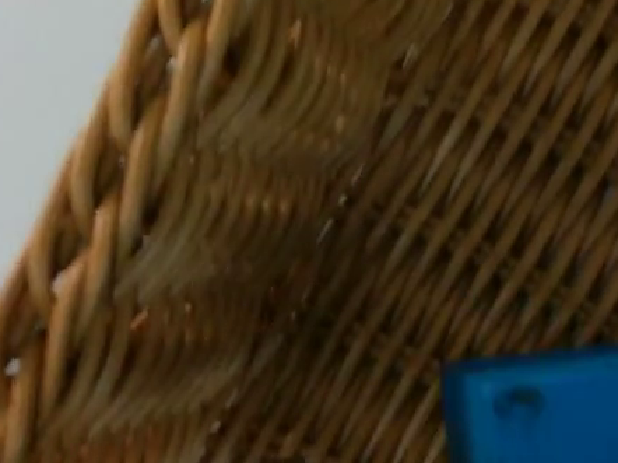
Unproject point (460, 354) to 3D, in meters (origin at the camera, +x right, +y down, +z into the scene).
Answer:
(0.030, 0.024, 0.164)

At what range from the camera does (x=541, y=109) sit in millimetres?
168

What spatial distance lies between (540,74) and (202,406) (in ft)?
0.299

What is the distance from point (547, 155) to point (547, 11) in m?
0.028

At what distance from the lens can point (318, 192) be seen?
159mm

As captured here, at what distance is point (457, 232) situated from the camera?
16.6cm

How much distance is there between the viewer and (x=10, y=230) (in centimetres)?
18.4

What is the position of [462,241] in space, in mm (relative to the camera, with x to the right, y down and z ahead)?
(30, 2, 166)

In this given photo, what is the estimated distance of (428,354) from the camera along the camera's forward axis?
0.538ft

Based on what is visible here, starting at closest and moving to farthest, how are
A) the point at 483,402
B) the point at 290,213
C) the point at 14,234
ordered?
the point at 483,402
the point at 290,213
the point at 14,234

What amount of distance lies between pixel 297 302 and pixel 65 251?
63mm

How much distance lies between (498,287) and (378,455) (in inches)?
1.59

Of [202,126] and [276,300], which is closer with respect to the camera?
[202,126]

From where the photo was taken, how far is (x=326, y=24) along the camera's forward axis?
0.435ft

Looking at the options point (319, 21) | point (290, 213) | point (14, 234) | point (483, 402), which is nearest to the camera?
point (483, 402)

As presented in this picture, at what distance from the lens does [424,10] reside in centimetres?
16.0

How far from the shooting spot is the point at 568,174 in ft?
0.547

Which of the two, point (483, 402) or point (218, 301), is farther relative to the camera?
point (218, 301)

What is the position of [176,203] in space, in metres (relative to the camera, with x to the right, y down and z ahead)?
(-0.018, -0.004, 0.117)

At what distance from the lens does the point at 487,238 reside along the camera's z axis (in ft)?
0.545
